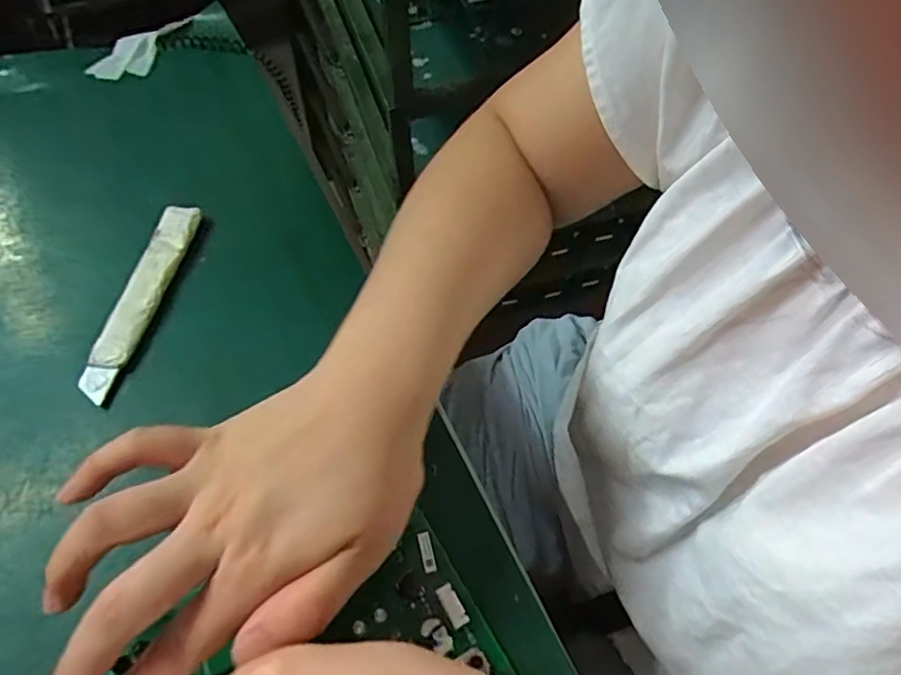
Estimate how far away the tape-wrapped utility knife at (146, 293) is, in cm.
34.8
